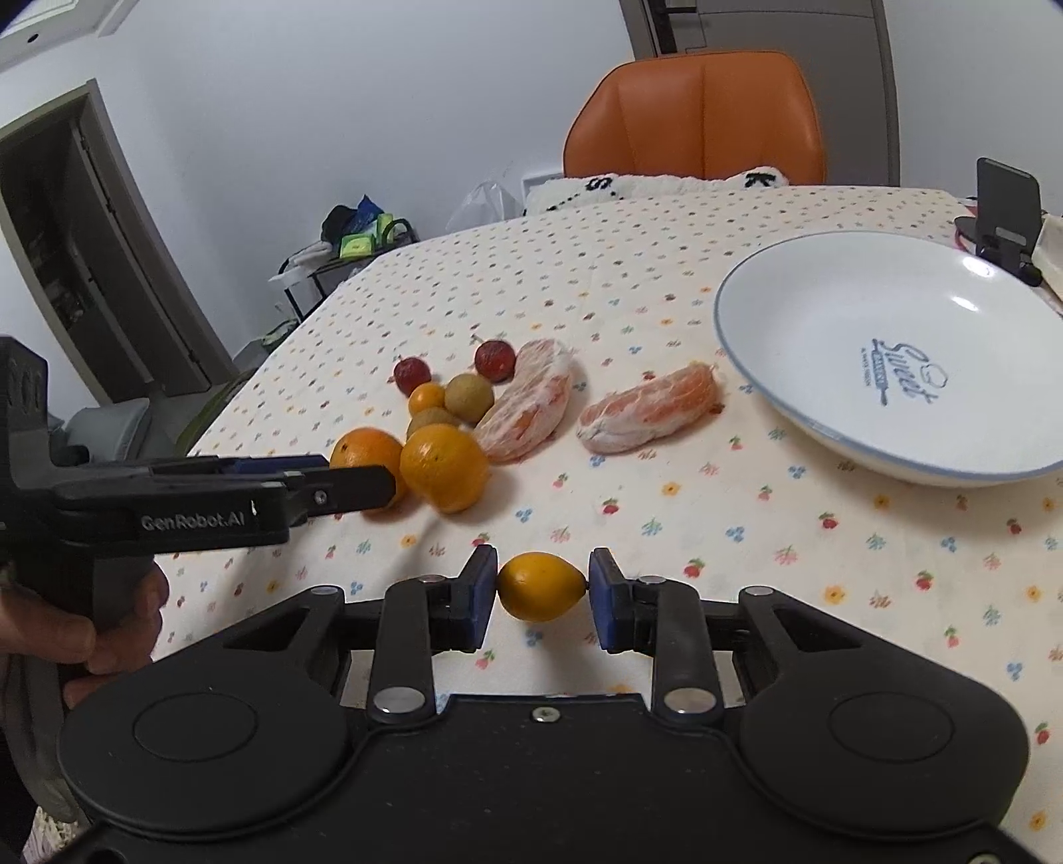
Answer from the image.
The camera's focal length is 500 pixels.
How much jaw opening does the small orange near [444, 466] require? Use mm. around 40 mm
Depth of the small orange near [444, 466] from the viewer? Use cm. around 20.2 cm
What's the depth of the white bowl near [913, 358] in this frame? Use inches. around 8.0 in
